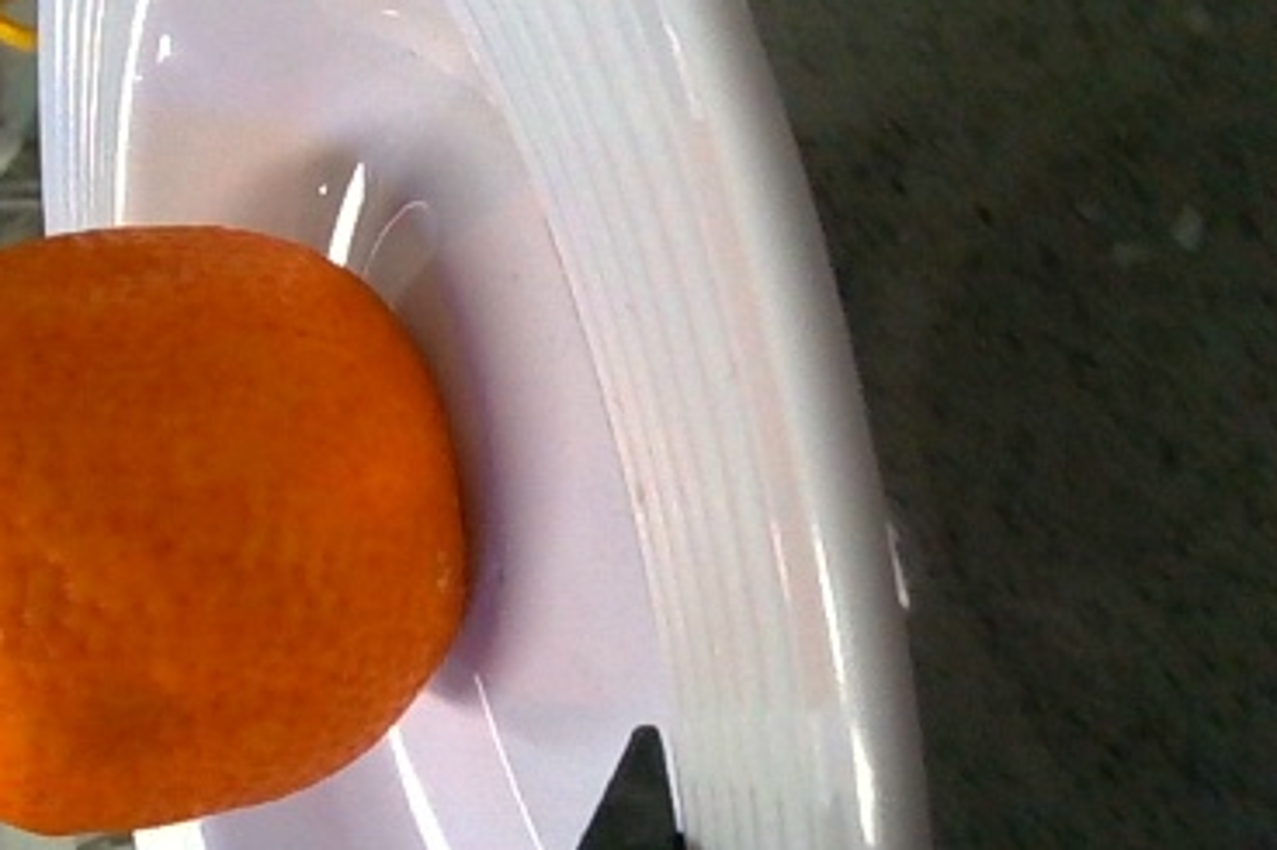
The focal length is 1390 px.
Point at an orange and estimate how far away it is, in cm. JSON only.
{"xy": [147, 490], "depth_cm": 13.2}
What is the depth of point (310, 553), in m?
0.140
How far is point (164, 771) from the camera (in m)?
0.139
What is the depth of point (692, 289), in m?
0.068
